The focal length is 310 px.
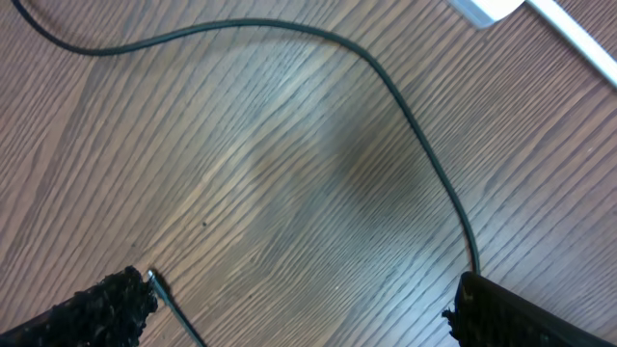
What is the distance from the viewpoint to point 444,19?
218 millimetres

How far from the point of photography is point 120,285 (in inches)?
3.15

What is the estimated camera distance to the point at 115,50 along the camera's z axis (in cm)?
23.5

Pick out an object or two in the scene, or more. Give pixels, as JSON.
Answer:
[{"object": "limp cable", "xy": [408, 112]}]

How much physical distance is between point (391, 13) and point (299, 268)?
0.675 ft

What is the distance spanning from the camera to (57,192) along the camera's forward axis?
0.853ft

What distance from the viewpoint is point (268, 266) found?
260 mm

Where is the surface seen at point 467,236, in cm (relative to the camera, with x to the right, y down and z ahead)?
(12.7, 5.0, 24.4)

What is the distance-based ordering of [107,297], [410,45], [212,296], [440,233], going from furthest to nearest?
[212,296] > [440,233] > [410,45] > [107,297]

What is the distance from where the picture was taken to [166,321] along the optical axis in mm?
275

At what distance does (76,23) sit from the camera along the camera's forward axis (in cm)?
23.4

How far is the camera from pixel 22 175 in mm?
259

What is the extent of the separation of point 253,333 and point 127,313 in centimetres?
21.5

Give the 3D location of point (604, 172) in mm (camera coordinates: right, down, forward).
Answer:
(221, 0, 229)

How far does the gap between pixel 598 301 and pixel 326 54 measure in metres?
0.288

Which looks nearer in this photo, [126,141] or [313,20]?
[313,20]

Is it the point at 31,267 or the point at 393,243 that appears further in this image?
the point at 31,267

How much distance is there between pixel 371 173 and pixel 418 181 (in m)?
0.037
